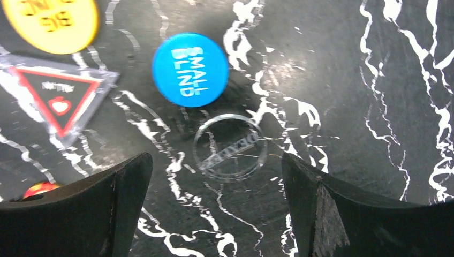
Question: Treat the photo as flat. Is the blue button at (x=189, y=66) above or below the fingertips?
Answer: Above.

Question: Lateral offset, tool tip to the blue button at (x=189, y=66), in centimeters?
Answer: Left by 1.7 centimeters.

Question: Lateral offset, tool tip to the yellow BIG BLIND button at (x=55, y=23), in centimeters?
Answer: Left by 9.7 centimeters.

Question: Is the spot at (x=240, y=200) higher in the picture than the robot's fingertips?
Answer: No.

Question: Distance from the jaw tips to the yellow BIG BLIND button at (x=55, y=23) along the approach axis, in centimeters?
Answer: 6.0 centimeters.

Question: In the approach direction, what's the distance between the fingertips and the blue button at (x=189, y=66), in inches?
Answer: 2.0 inches.

